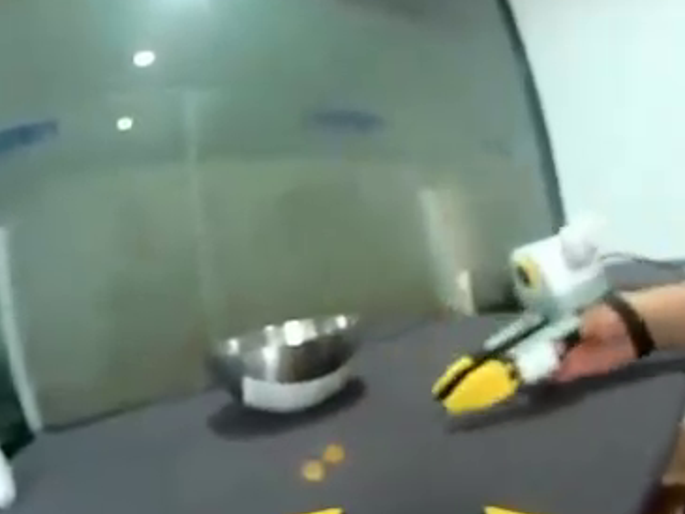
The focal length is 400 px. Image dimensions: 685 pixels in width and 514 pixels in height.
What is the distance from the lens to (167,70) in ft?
2.423

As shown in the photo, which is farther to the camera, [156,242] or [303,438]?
[156,242]

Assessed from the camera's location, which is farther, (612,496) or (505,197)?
(505,197)

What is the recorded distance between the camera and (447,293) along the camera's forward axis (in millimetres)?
1099

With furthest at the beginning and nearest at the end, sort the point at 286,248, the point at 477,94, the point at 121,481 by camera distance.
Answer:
the point at 477,94 → the point at 286,248 → the point at 121,481

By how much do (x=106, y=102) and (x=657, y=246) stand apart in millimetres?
1719

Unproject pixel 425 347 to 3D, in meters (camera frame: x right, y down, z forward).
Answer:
(0.134, 0.148, 0.625)

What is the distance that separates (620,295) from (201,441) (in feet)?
1.519

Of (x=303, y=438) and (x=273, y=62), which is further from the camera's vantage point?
(x=273, y=62)

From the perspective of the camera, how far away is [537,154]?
4.743ft

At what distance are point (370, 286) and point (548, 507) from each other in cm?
80.7

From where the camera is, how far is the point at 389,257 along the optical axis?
1010mm

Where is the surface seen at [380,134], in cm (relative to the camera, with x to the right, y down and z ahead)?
(9.1, -33.4, 104.0)

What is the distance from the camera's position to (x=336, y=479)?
26.3 cm

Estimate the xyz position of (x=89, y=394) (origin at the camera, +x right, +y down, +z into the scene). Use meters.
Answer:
(-0.491, 0.227, 0.606)

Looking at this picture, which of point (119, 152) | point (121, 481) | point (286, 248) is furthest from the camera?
point (286, 248)

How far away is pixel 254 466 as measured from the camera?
1.018ft

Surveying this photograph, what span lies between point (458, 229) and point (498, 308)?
301mm

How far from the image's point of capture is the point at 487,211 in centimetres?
123.4

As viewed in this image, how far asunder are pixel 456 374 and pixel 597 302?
14.7 centimetres

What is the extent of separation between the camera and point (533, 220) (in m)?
1.377

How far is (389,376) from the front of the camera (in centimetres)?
51.3

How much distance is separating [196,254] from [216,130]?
0.267 m
